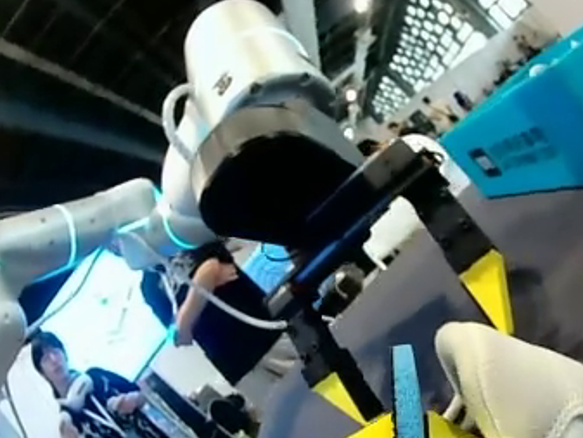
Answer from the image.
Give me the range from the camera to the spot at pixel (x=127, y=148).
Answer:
5861 mm.
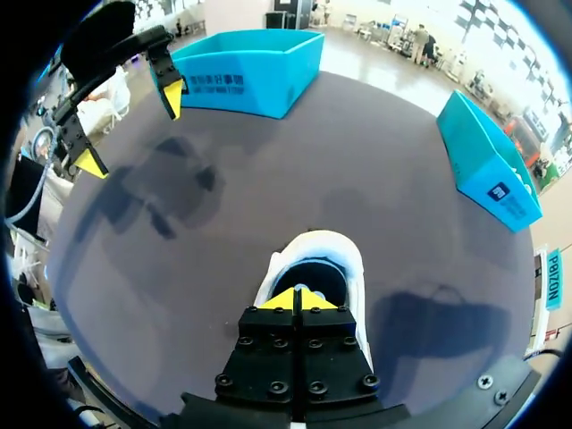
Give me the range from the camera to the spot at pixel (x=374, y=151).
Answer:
317 mm.
